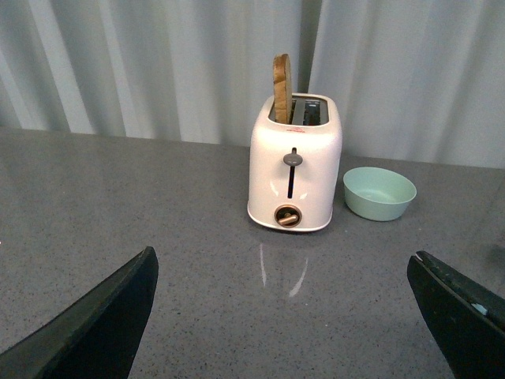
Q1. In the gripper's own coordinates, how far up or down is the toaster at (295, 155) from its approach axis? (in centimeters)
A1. 8.5 down

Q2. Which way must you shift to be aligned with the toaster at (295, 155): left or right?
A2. right

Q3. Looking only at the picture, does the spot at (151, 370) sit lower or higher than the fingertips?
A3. lower

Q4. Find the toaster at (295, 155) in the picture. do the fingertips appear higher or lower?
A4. lower

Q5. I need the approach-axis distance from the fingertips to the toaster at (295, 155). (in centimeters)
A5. 28.5

